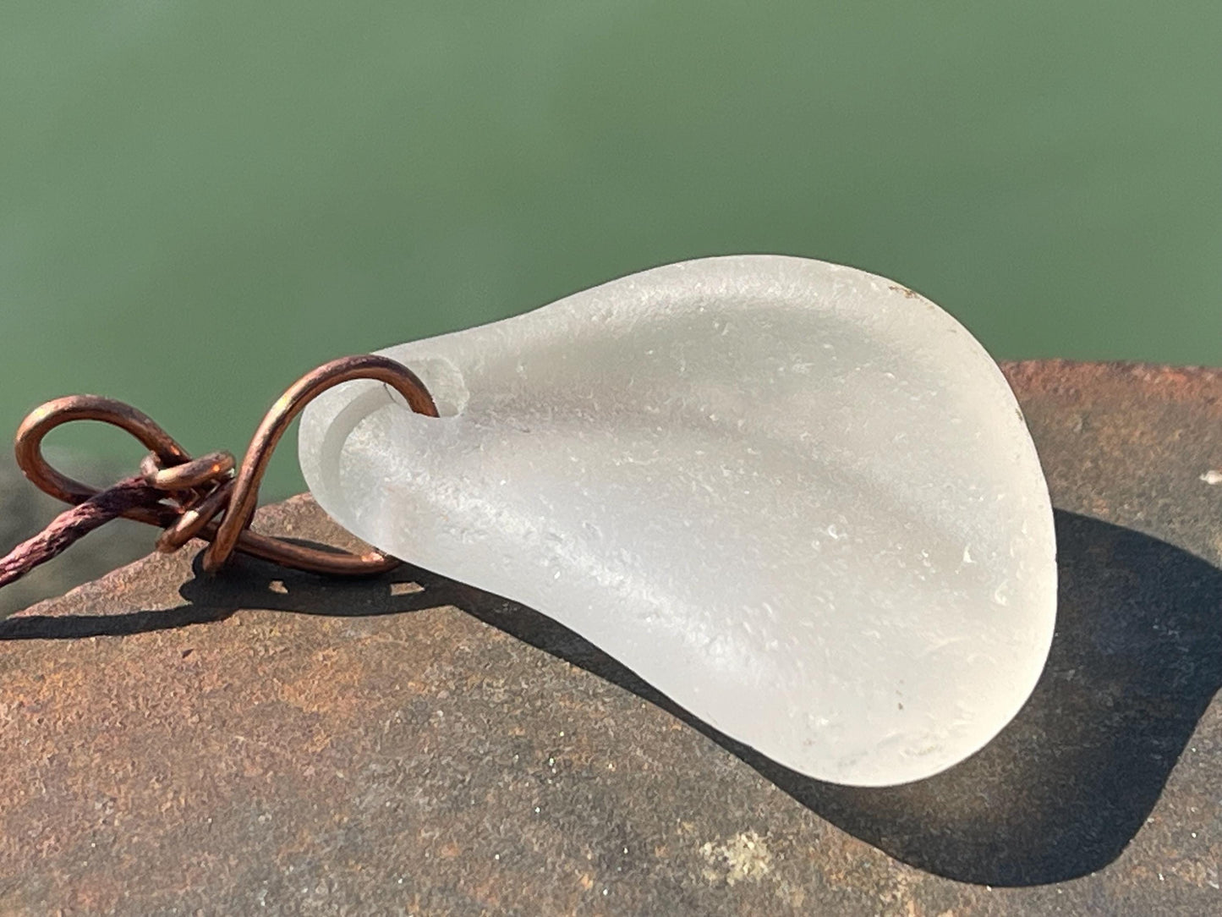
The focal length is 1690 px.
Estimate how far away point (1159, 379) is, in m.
0.085
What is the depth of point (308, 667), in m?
0.075
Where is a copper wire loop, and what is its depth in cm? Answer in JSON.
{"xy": [216, 475], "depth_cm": 7.5}
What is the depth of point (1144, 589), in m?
0.077
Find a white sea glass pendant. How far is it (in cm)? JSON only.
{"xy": [735, 500], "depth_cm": 7.4}
